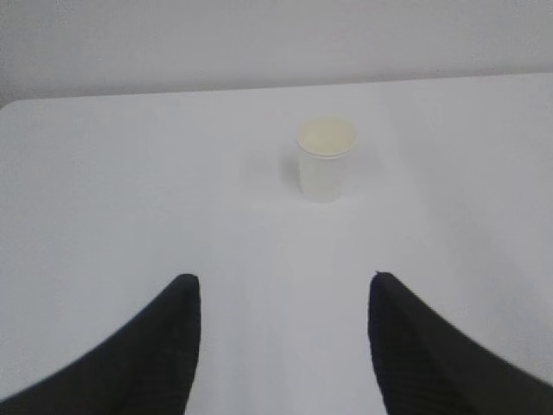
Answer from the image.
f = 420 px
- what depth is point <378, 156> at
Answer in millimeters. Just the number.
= 575
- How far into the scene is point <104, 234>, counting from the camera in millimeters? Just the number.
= 480
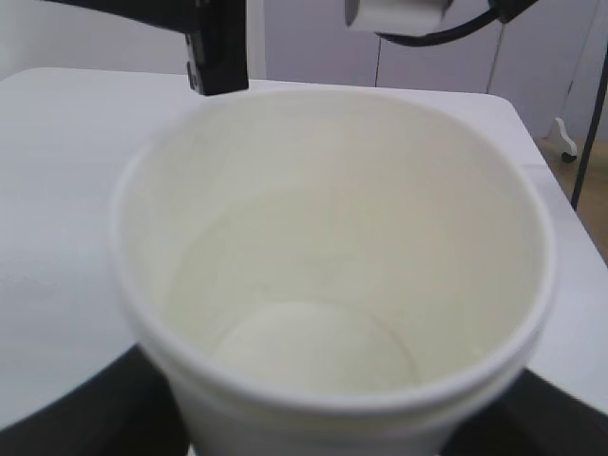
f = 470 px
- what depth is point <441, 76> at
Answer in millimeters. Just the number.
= 1669
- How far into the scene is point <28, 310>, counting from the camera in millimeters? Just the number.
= 251
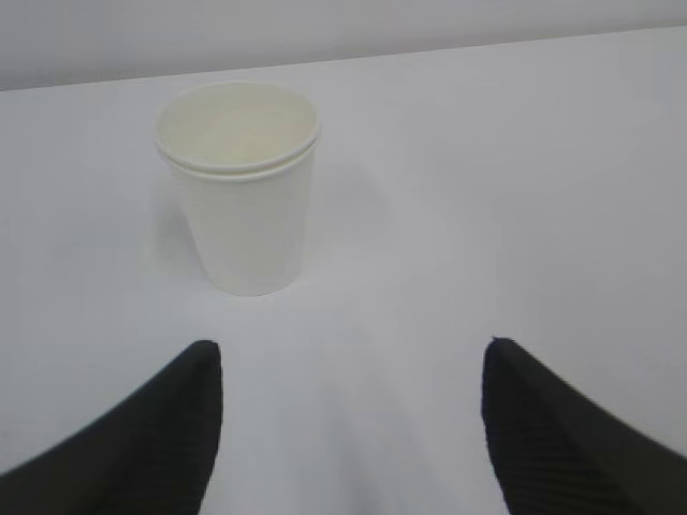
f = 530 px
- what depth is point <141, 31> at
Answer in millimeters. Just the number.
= 431
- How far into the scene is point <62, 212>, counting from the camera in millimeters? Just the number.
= 299
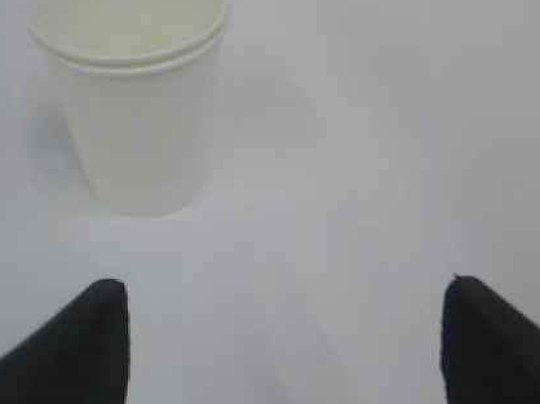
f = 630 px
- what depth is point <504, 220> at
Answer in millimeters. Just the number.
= 267
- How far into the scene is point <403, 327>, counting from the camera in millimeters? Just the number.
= 229
